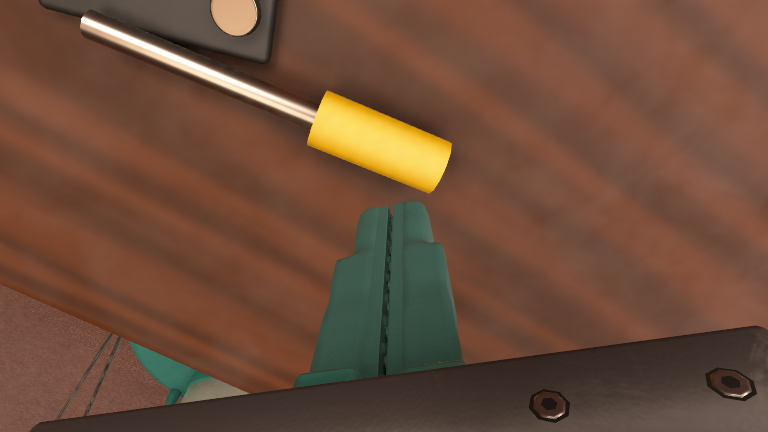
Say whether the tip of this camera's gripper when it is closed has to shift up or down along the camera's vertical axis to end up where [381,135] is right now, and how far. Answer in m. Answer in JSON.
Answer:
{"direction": "up", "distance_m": 0.039}

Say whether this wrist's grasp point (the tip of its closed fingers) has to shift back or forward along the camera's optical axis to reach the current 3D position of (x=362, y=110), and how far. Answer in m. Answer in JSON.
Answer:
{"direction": "forward", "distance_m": 0.041}

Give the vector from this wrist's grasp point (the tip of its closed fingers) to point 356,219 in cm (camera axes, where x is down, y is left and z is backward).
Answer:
(-0.3, 1.9, -8.5)

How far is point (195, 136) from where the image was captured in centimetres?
22.0

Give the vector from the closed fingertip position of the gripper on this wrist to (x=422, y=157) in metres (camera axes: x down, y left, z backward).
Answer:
(-0.030, -0.012, -0.041)

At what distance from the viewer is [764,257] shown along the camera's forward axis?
9.33 inches

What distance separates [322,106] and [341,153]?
0.02 meters

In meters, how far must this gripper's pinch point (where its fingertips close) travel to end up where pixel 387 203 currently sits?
0.08

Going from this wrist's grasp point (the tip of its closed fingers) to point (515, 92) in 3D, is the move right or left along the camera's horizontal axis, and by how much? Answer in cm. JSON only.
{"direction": "right", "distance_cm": 5.6}

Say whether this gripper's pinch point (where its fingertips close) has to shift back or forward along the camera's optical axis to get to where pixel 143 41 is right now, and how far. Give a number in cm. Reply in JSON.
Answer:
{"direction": "forward", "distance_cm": 3.0}

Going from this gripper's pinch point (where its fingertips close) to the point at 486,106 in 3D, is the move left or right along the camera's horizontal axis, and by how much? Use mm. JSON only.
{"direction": "right", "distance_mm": 43}

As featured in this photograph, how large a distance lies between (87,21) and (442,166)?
0.16 m

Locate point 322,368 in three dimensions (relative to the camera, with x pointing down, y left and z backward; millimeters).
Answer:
(30, 12, -87)

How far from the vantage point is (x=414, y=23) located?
0.631ft

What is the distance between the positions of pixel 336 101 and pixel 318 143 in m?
0.02

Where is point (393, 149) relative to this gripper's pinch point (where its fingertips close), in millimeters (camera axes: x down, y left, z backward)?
(-33, 0, -40)

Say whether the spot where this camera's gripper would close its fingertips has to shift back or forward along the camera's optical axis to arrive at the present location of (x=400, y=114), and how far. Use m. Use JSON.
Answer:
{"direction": "forward", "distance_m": 0.058}

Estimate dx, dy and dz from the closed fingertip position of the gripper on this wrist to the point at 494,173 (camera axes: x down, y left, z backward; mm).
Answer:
(-26, -50, -69)

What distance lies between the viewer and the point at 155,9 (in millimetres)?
187

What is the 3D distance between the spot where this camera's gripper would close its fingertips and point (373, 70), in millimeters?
87
